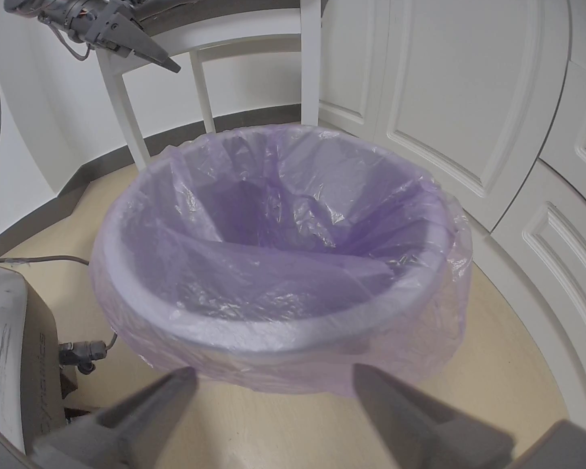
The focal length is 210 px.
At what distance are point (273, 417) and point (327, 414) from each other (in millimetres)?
70

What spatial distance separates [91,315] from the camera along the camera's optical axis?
0.28 metres

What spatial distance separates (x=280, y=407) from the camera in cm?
21.3

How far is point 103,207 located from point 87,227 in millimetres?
104

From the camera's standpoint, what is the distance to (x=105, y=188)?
66.1cm

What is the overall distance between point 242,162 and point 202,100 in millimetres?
572

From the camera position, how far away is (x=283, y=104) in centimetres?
97.7

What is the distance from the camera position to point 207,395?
0.712ft

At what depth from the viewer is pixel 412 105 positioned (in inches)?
17.08

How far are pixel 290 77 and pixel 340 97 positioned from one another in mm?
414

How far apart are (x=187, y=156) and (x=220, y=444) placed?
33.9 cm

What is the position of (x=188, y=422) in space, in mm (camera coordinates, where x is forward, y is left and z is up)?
(186, 135, -246)

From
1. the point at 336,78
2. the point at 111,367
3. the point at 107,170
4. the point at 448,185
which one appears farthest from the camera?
the point at 107,170

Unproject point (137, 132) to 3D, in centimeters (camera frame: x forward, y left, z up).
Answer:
(32.6, 29.6, 21.1)

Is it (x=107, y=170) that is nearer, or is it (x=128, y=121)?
(x=128, y=121)

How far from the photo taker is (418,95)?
1.339 feet

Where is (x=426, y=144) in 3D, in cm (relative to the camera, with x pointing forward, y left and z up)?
(44.0, -31.5, 21.7)

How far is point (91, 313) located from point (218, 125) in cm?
92.1

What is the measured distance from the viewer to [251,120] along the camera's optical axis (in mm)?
966

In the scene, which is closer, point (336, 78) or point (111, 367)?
point (111, 367)

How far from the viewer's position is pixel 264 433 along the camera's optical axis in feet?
0.61

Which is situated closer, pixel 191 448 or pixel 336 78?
pixel 191 448

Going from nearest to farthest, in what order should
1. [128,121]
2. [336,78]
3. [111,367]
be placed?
[111,367], [128,121], [336,78]
